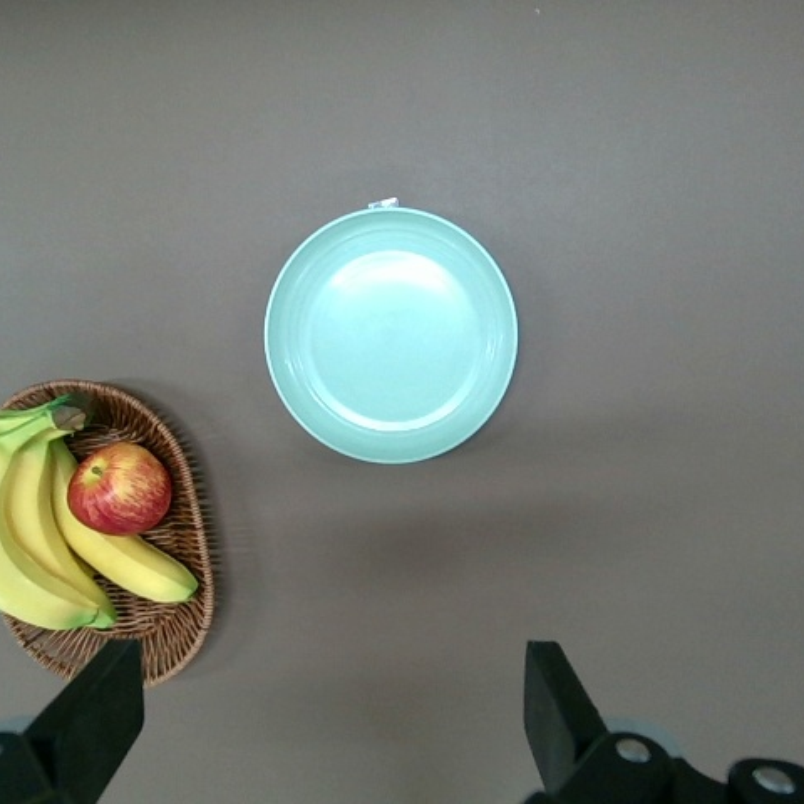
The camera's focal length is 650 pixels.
**Question:** Please say if the apple at (121,486) is on the left or right of the tool. Use a full sentence.
**Answer:** The side of the gripper that the apple at (121,486) is on is the left.

**Question:** Need the left-right offset of the plate at (392,317) wrt the fingertips. Use a full sentence.
**Answer:** The left/right gap between the gripper fingers and the plate at (392,317) measures 22 millimetres to the right.

**Question:** Forward distance along the approach axis, fingertips to the apple at (121,486)? Use a full sentence.
**Answer:** The axial distance from the jaws to the apple at (121,486) is 334 millimetres.

**Question:** How far should I advance the hand so its fingertips are level with the plate at (392,317)? Use a full sentence.
**Answer:** Ignoring sideways offset, the plate at (392,317) is ahead of the fingertips along the approach axis by 367 millimetres.

**Question:** Self-check: in my camera frame, up or down to aim at the plate at (392,317)? Use a full sentence.
**Answer:** In the gripper's camera frame, the direction toward the plate at (392,317) is up.

